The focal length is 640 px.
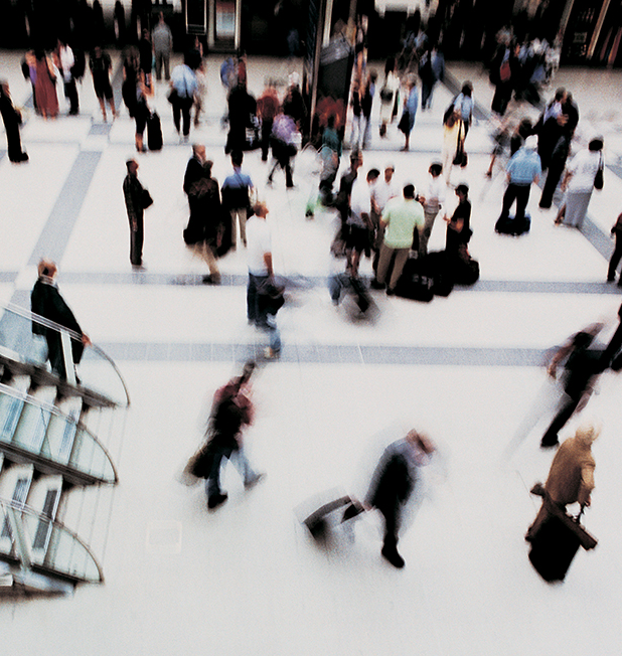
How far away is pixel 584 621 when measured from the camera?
4492mm

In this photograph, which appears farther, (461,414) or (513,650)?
(461,414)

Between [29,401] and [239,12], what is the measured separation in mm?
15095

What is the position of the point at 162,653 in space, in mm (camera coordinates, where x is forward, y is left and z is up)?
(4122, 959, -2105)

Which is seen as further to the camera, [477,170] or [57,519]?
[477,170]

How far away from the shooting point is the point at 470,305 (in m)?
7.84

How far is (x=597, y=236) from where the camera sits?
959 centimetres

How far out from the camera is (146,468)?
5326mm

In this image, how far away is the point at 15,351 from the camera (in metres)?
5.80

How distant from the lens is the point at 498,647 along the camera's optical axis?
4299 millimetres

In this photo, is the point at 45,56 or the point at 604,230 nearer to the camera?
the point at 604,230

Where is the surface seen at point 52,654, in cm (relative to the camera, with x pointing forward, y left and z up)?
(407, 165, -209)

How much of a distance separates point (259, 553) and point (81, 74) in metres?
11.7

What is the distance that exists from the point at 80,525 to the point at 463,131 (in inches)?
332

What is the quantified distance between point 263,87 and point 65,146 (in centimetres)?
557

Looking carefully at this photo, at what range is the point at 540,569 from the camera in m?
4.72

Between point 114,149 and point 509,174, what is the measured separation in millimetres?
6707

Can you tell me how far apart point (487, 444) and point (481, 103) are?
37.1ft

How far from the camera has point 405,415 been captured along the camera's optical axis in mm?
6110

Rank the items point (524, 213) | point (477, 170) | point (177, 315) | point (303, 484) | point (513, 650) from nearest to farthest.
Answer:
point (513, 650)
point (303, 484)
point (177, 315)
point (524, 213)
point (477, 170)

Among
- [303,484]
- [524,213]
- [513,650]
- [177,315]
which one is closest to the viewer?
[513,650]

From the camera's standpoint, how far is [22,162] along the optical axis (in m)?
10.5

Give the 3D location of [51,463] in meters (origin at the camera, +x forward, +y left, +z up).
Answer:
(4.95, 2.01, -1.05)
